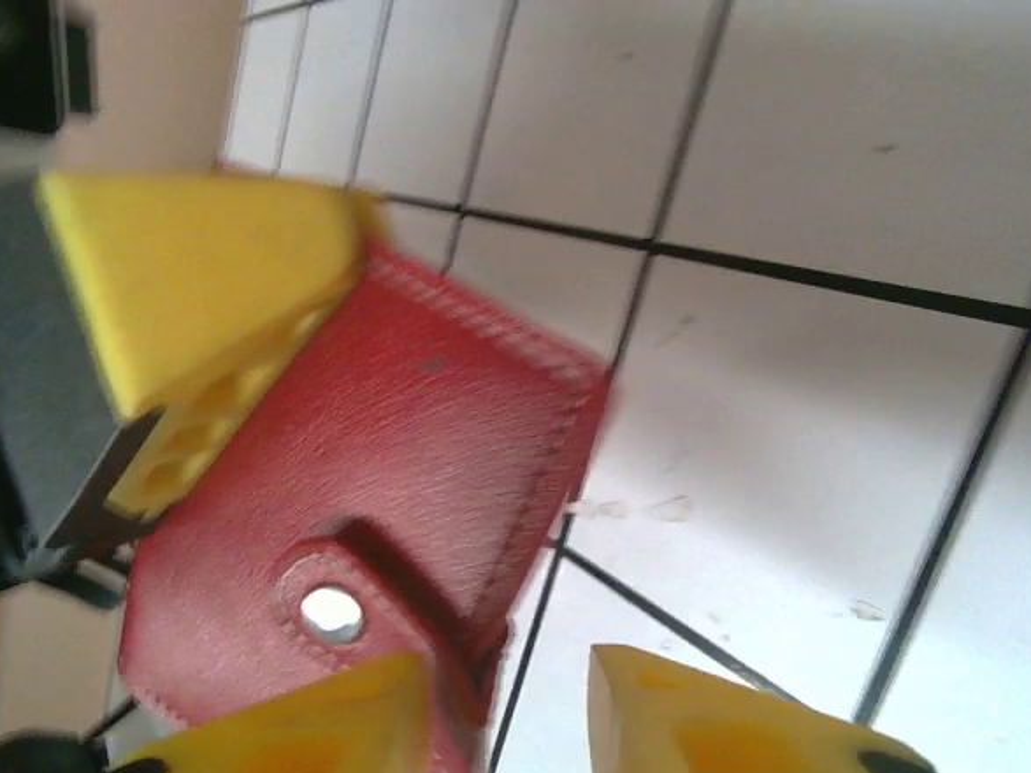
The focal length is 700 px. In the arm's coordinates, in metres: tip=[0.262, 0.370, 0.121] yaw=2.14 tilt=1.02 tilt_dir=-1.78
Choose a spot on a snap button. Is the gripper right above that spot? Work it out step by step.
Snap button: pixel (331, 612)
Where the gripper would land: (850, 624)
Gap right in the image ≈ -0.025 m
Gap up in the image ≈ 0.010 m
Image right, in the arm's axes = (cos(yaw), sin(yaw)) = (cos(2.14), sin(2.14)) = (-0.539, 0.842)
Image up, in the arm's axes = (-sin(yaw), cos(yaw)) = (-0.842, -0.539)
Move = gap right * image right + gap up * image up = -0.025 * (-0.539, 0.842) + 0.010 * (-0.842, -0.539) = (0.005, -0.026) m
Target = tip + move = (0.262, 0.370) + (0.005, -0.026) = (0.267, 0.344) m
Distance to move = sqrt(0.005^2 + (-0.026)^2) = 0.026 m
Lined up (within 0.02 m)? 0.026 >= 0.02, so no
